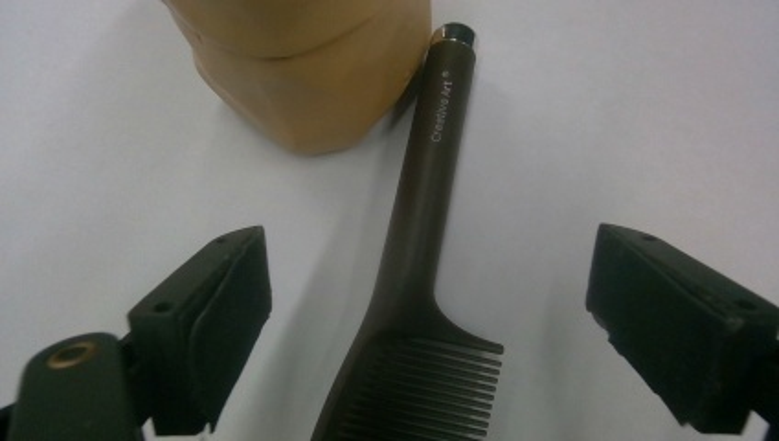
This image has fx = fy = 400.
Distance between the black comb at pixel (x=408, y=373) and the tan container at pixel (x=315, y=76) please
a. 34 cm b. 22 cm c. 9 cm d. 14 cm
c

